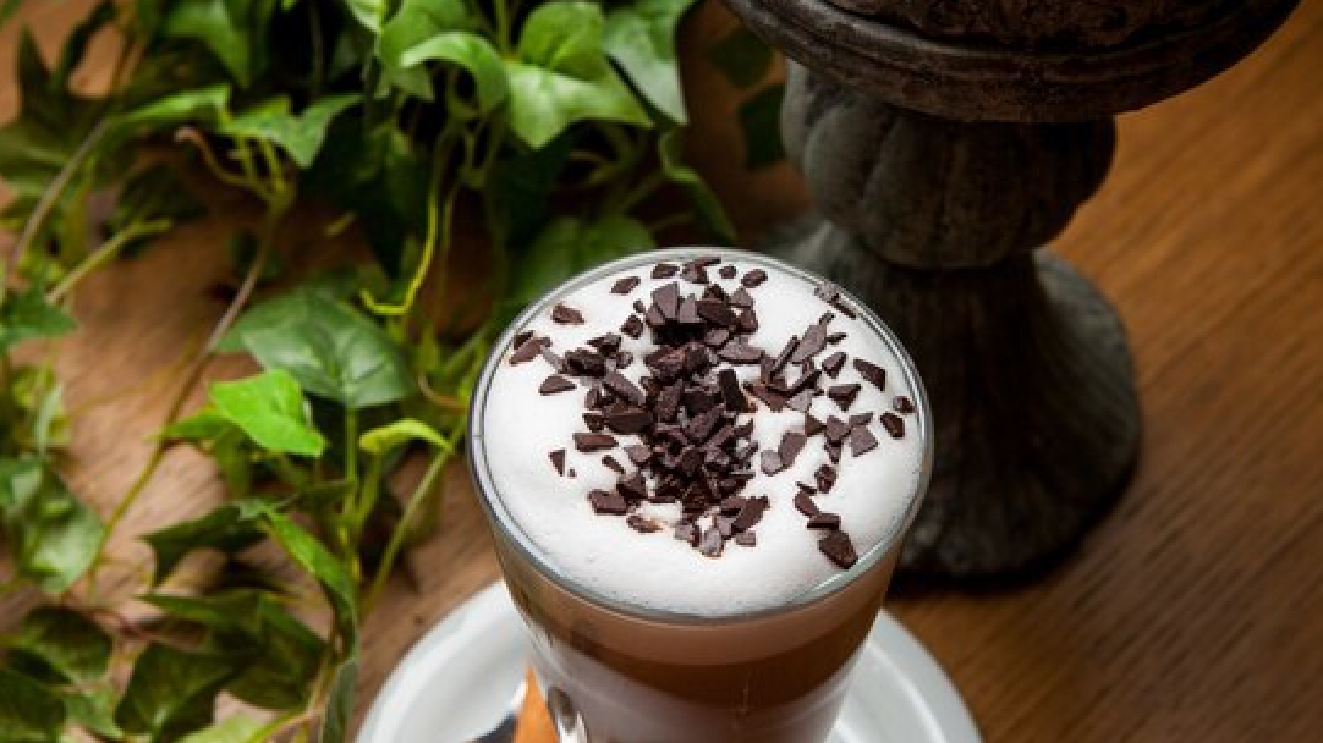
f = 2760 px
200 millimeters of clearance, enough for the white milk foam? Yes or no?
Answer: Yes.
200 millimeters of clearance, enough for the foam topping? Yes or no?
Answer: Yes.
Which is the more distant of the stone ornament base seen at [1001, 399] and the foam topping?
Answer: The stone ornament base.
